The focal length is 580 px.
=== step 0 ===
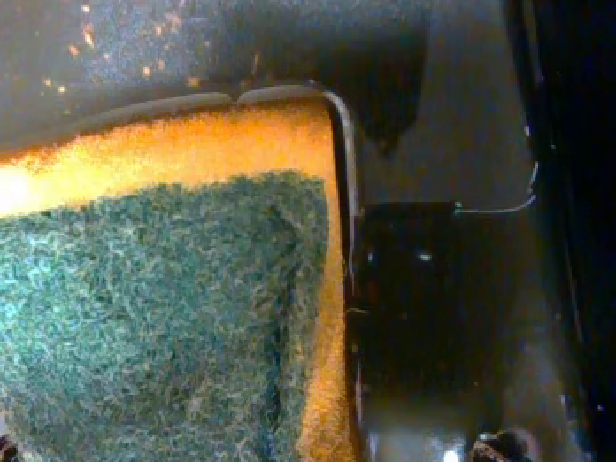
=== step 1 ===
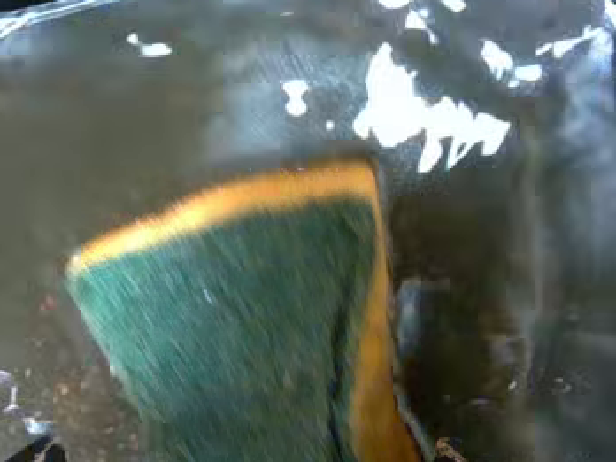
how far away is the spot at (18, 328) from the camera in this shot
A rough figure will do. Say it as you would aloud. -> four inches
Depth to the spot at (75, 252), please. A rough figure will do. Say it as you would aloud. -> four inches
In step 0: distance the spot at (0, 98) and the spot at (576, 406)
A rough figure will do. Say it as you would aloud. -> four inches
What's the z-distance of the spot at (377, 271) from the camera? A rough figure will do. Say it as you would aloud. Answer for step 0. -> four inches
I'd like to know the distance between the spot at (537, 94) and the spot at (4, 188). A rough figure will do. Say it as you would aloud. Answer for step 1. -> four inches
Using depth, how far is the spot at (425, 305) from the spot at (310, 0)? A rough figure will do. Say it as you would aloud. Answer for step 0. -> two inches
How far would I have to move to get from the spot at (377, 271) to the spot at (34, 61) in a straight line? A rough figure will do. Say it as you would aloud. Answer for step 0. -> two inches
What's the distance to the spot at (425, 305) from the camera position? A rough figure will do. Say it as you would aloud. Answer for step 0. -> four inches
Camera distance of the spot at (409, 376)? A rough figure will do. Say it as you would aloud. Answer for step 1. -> four inches
